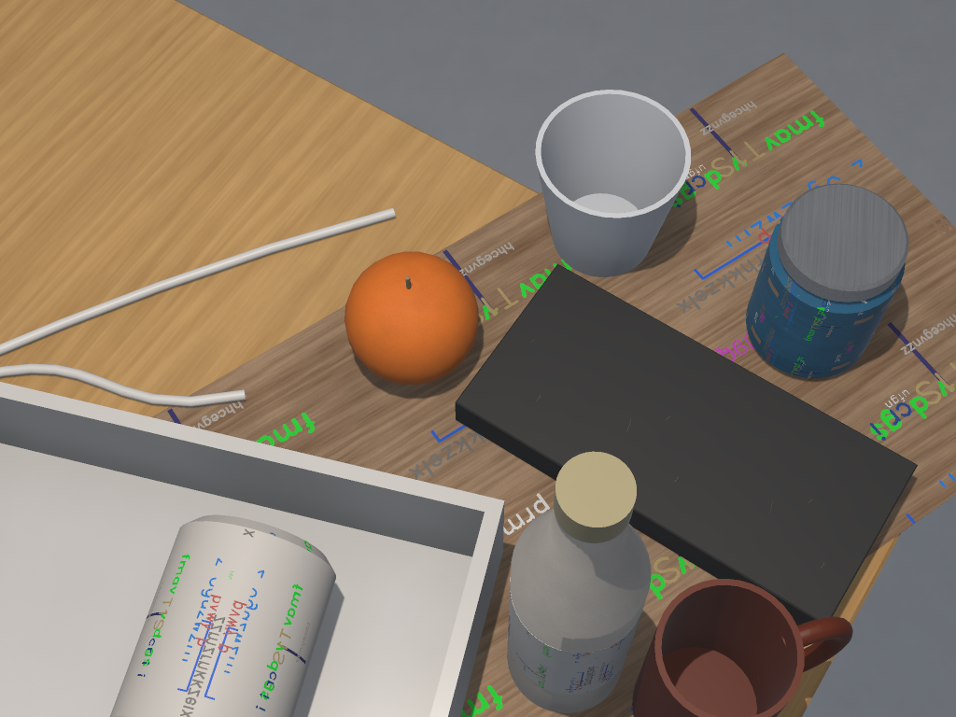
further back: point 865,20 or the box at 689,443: point 865,20
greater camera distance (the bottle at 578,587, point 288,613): point 288,613
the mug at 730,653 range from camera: 27.9 inches
